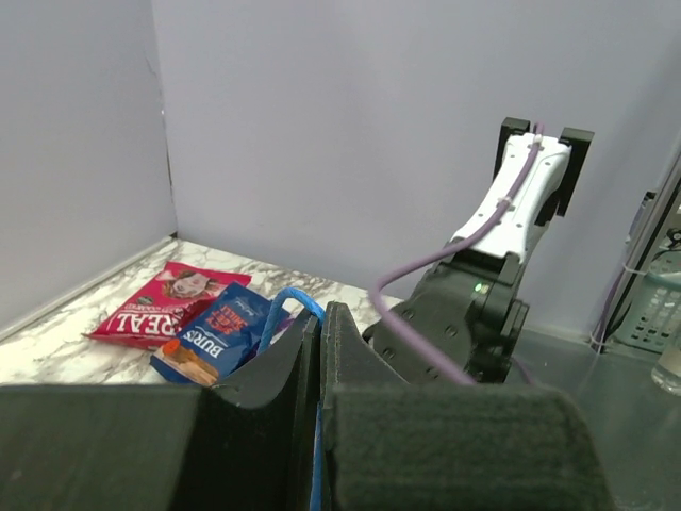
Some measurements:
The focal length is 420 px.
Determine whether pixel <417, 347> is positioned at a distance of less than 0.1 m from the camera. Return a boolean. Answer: false
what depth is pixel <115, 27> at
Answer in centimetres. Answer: About 80.0 cm.
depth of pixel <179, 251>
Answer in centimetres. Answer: 101.7 cm.
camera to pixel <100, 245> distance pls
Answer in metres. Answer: I'd estimate 0.889 m.
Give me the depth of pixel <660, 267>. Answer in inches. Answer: I'd say 29.7 in.
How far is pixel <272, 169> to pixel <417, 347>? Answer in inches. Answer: ~30.6 in
